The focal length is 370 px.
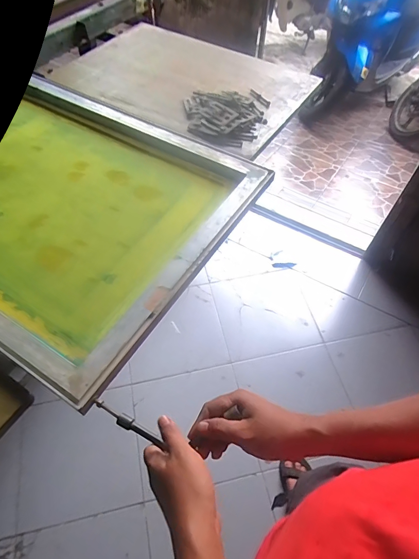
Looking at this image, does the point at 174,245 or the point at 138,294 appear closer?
the point at 138,294

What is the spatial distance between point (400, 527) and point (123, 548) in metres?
1.222

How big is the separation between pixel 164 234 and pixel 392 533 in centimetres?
50.8

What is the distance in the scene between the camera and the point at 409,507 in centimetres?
24.3

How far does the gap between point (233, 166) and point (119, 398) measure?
3.255 ft

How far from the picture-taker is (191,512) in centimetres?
32.7

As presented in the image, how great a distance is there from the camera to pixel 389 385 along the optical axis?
1.387m

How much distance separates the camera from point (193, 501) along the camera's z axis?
33.3 centimetres

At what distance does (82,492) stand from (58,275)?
1.029m

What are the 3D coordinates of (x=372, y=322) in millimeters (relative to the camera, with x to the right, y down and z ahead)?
(707, 186, 1597)

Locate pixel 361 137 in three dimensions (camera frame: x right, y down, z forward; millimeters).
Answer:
(1068, -999, 2599)

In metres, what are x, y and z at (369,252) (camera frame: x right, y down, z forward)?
(0.761, -0.126, 1.750)

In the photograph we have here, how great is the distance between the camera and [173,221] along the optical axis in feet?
2.168

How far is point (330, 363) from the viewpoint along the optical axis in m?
1.462

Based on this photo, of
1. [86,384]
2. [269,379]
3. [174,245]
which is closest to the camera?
[86,384]

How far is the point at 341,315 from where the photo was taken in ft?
5.344

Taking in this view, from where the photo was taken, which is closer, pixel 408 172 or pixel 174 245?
pixel 174 245

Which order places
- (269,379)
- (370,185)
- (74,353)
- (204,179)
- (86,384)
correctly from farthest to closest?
(370,185), (269,379), (204,179), (74,353), (86,384)

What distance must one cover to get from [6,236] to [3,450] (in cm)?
94.9

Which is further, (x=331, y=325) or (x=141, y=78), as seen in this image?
(x=331, y=325)

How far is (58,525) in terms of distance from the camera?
1154mm

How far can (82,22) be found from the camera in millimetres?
1010

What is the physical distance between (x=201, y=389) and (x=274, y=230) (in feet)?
3.018
